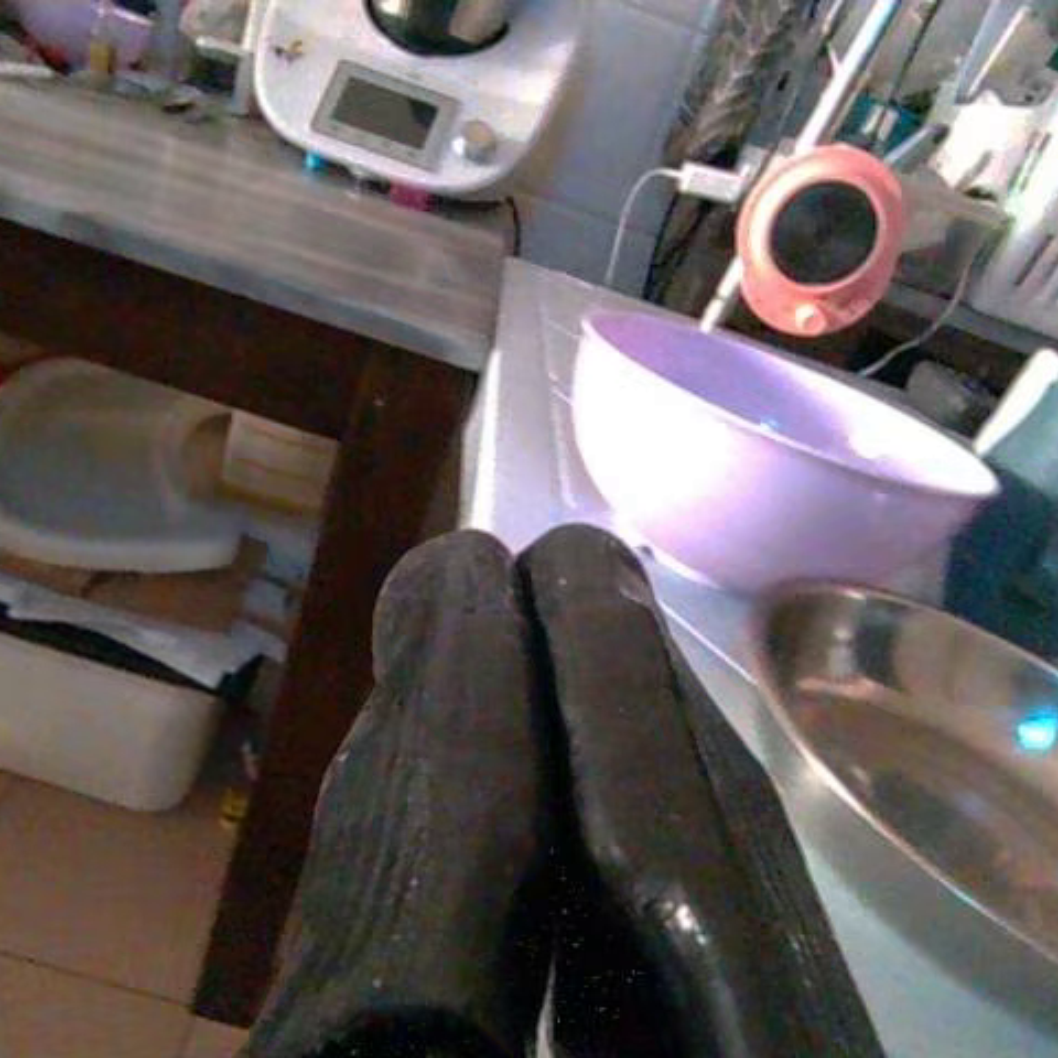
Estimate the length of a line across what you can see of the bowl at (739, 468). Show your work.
Real size ≈ 12.7 cm
Edge pixels: (572, 397), (945, 555)
Size in the image = sqrt((945 - 572)^2 + (555 - 397)^2) = 405 px
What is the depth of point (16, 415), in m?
1.02
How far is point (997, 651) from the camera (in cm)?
25.0
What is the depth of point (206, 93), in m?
0.92
